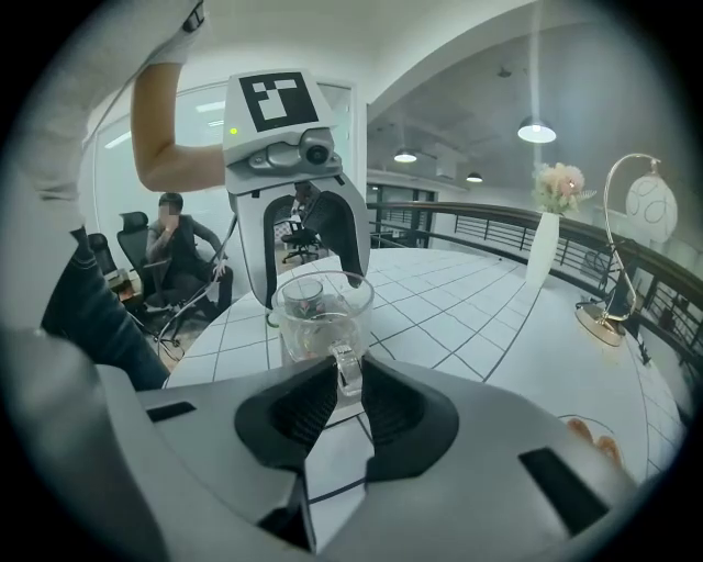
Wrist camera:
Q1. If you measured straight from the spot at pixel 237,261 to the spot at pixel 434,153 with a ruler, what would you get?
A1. 487.8 cm

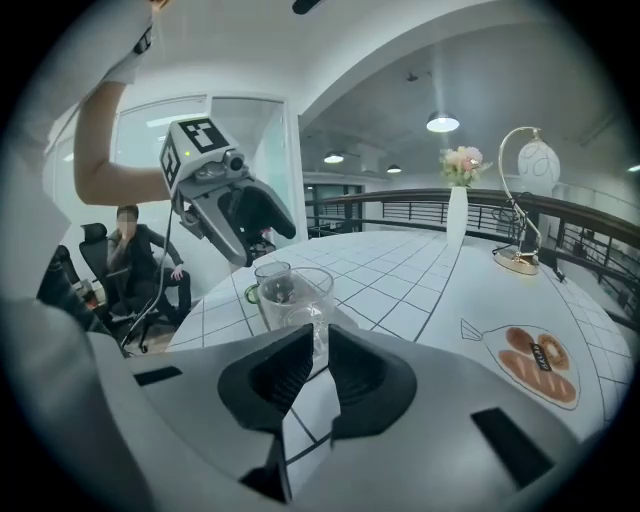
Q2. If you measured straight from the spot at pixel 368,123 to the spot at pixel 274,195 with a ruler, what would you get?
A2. 446.7 cm

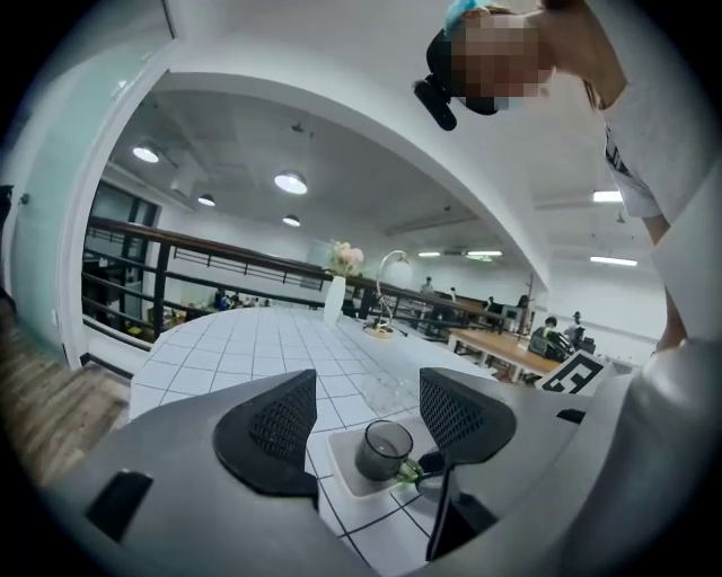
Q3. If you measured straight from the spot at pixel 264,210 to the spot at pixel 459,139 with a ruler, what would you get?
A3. 512.5 cm

